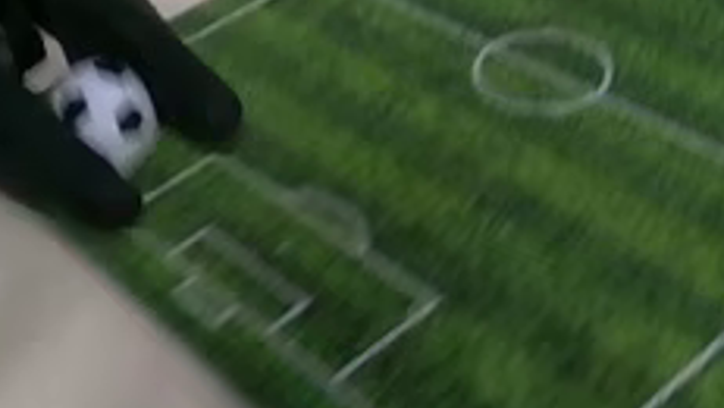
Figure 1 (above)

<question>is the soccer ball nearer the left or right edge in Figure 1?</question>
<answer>left</answer>
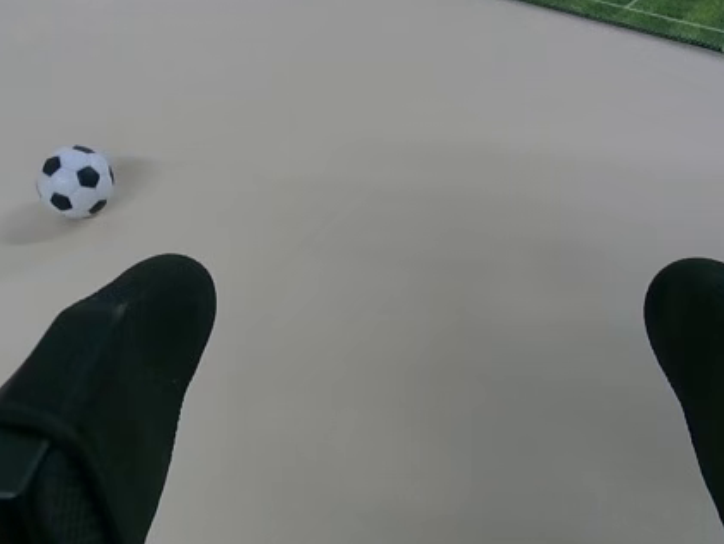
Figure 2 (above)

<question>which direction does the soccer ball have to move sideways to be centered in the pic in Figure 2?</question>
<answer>right</answer>
